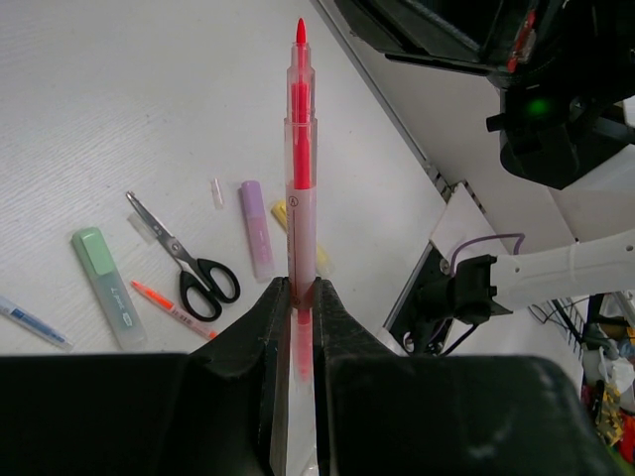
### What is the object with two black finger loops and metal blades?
A pair of scissors

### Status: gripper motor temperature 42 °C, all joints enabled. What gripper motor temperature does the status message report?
42 °C

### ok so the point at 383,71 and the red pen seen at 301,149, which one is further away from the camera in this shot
The point at 383,71 is the more distant one.

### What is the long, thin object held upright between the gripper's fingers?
A red pen or marker

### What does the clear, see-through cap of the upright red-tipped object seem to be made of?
Plastic

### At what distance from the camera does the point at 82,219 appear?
It's about 35.7 centimeters away.

